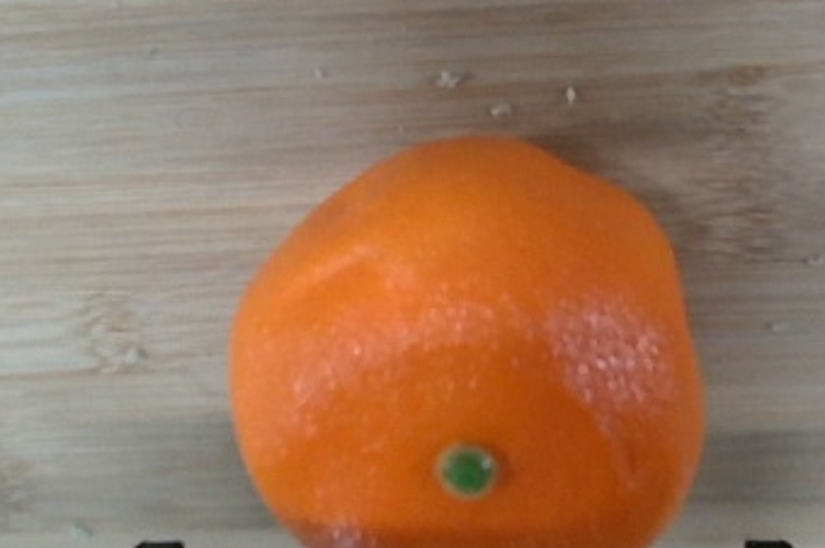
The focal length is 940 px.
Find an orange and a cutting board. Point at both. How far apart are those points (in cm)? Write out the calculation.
Orange: pixel (467, 389), depth ≈ 12.2 cm
Cutting board: pixel (69, 110), depth ≈ 17.1 cm
Gap across the image ≈ 8.6 cm
Depth gap = 17.1 - 12.2 = 4.9 cm
Straight-line distance = √(gap across the image² + depth gap²) = √(8.6² + 4.9²) = 9.9 cm
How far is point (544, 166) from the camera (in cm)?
14.9
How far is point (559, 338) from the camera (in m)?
0.122
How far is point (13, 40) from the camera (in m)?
0.167
